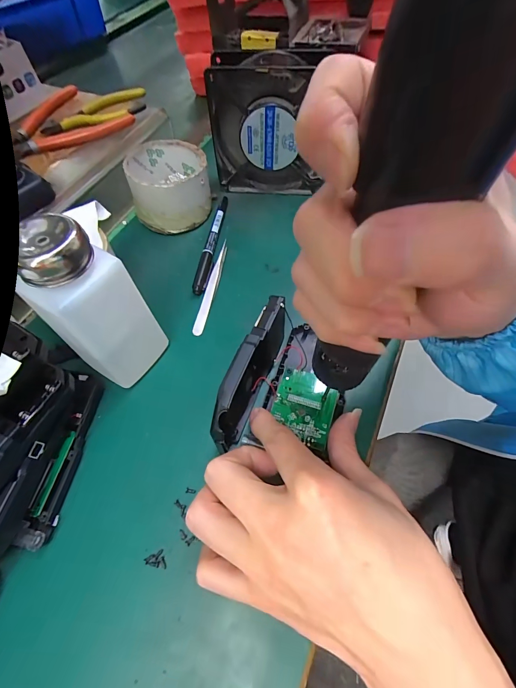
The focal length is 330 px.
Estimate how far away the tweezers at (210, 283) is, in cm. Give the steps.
Edge pixels: (225, 241), (195, 336)
True span across the line of sight ≈ 9.3 cm
Span in pixels = √((225 − 195)² + (336 − 241)²) = 100 px
Depth = focal length × true span / span in pixels = 330 × 9.3 / 100 = 30.7 cm
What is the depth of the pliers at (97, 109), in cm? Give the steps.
Edge pixels: (42, 127), (144, 97)
True span across the line of sight ≈ 11.6 cm
Span in pixels = √((144 − 42)² + (127 − 97)²) = 106 px
Depth = focal length × true span / span in pixels = 330 × 11.6 / 106 = 36.1 cm
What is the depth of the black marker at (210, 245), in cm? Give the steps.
Edge pixels: (225, 196), (196, 295)
True span across the line of sight ≈ 10.6 cm
Span in pixels = √((225 − 196)² + (295 − 196)²) = 103 px
Depth = focal length × true span / span in pixels = 330 × 10.6 / 103 = 34.0 cm
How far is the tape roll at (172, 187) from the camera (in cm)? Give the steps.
Edge pixels: (167, 140), (167, 234)
True span across the line of sight ≈ 10.0 cm
Span in pixels = 234 − 140 = 94 px
Depth = focal length × true span / span in pixels = 330 × 10.0 / 94 = 35.1 cm
